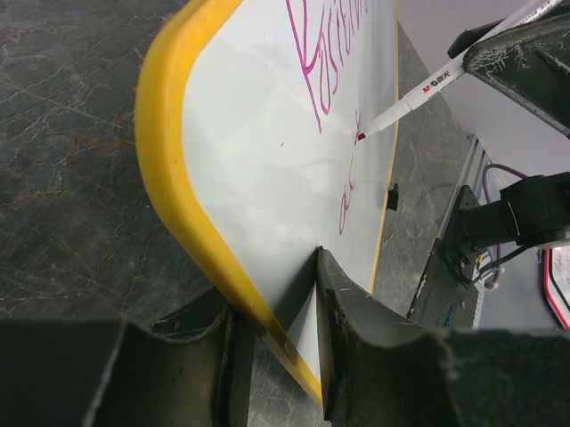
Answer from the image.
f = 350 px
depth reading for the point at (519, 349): 3cm.
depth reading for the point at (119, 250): 21cm.
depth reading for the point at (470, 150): 71cm.
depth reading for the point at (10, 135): 19cm.
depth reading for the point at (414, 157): 52cm.
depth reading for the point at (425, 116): 60cm.
